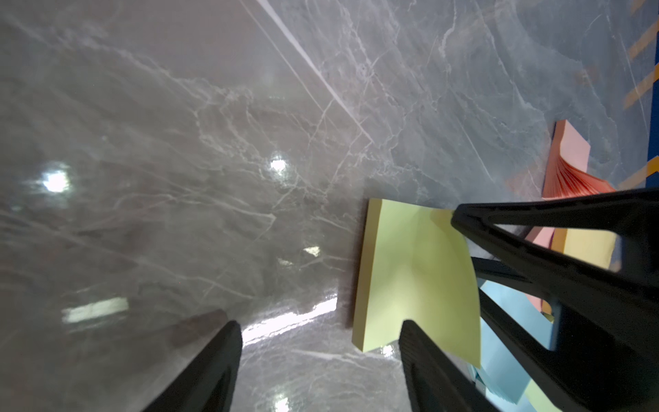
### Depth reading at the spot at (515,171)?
20.7 cm

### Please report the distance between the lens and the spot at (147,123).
8.6 cm

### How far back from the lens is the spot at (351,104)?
12.5 cm

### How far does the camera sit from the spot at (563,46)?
23.2 cm

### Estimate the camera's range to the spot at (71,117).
7.7 cm

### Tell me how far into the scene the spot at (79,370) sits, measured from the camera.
8.2 cm

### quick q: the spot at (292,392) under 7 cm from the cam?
no

